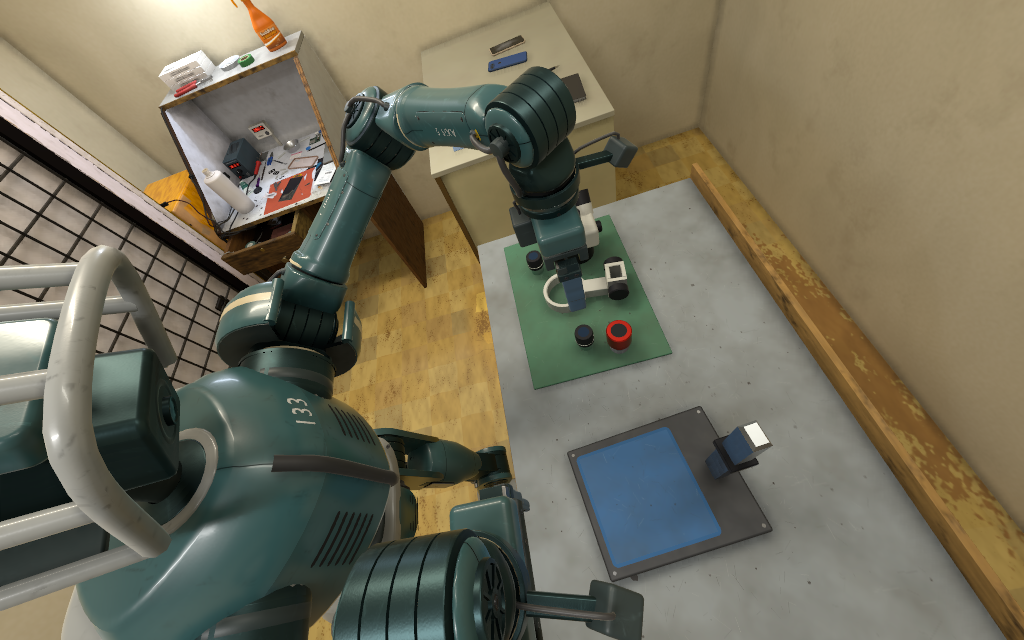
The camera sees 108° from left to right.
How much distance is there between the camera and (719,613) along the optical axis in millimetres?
530

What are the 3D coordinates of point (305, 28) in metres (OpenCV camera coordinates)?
(-0.877, -1.238, 1.595)

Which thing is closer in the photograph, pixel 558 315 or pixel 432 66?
pixel 558 315

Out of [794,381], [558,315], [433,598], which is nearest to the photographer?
[433,598]

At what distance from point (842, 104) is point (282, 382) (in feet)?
6.033

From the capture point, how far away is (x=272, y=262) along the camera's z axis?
1.673 meters

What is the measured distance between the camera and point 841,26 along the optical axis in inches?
47.92

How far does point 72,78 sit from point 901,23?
3017 millimetres

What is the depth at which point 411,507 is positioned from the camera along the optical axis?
74.9 cm

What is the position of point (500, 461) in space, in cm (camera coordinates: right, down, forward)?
(-3.4, 41.6, 110.2)

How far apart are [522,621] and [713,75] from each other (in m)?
2.545

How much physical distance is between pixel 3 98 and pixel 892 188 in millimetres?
2770

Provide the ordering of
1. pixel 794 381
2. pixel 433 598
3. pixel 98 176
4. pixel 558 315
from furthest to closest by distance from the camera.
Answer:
pixel 98 176
pixel 558 315
pixel 794 381
pixel 433 598

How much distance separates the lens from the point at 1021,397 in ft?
3.334

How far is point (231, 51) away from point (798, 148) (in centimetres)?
243.4

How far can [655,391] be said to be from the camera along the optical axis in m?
0.704

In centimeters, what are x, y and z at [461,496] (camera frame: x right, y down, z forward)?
(-21.2, 74.0, 157.5)

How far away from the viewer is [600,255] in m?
0.885

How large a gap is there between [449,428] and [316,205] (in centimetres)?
121.2

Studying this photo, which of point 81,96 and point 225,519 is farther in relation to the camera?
point 81,96

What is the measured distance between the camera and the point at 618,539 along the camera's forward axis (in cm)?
58.8

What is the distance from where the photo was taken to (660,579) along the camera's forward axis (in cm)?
56.5
